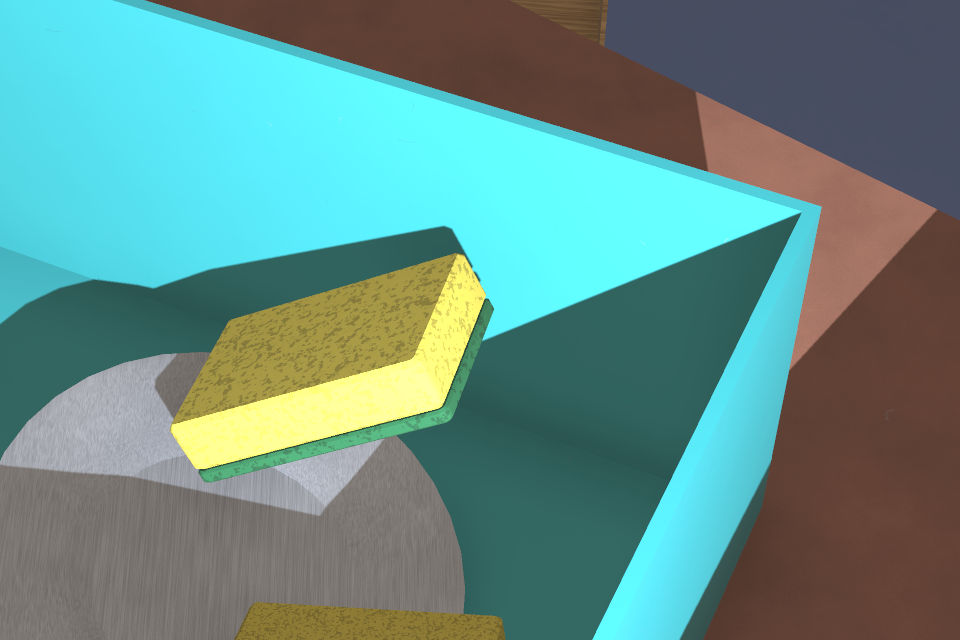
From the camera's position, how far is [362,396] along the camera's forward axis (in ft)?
2.37

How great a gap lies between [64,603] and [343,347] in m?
0.14

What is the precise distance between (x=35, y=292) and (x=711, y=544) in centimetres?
35.2

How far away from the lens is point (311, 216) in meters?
0.82

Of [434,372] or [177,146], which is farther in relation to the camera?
[177,146]

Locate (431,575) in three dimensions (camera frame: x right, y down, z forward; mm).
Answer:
(-19, 101, 792)

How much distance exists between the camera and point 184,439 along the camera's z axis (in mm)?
754

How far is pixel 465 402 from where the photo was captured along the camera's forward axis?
861 millimetres

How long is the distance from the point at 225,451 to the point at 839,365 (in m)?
0.29

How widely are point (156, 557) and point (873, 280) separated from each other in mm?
362

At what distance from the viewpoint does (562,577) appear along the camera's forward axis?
803 millimetres

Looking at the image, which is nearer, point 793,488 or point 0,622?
point 0,622

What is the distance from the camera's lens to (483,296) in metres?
0.77

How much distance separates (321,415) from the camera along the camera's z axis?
731 mm

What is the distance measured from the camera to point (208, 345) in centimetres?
88.7

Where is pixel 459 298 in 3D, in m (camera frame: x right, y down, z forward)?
(-0.008, -0.008, 0.748)

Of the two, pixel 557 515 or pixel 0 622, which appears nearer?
pixel 0 622

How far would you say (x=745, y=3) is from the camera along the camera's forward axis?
2471 millimetres

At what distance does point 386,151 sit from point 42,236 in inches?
8.24

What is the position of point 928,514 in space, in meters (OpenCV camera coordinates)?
(0.186, 0.081, 0.835)

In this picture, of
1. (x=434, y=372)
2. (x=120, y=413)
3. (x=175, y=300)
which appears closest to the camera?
(x=434, y=372)

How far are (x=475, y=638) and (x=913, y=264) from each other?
1.098 ft

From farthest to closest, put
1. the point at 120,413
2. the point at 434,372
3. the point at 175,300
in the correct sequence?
the point at 175,300 → the point at 120,413 → the point at 434,372
